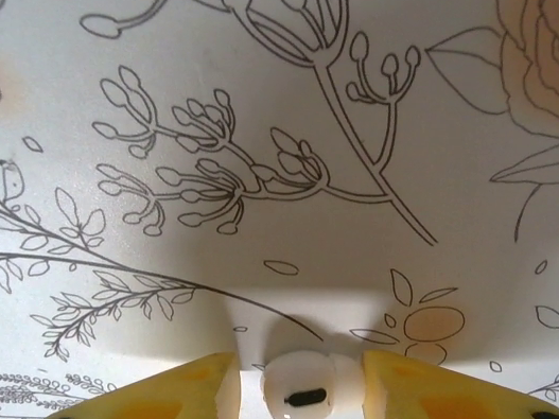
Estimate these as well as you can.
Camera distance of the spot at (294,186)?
Depth: 71 mm.
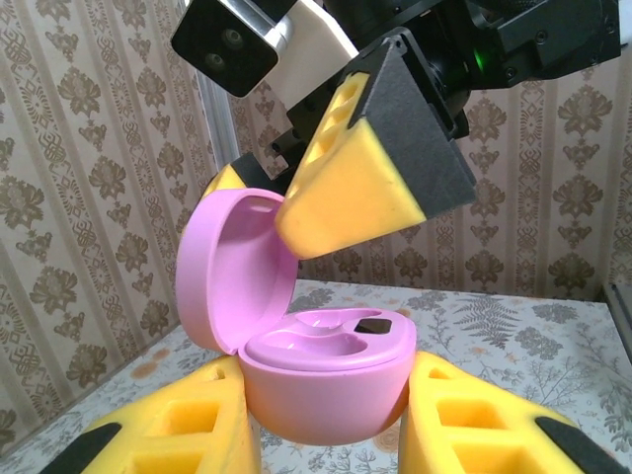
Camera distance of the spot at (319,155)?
Depth: 117 mm.
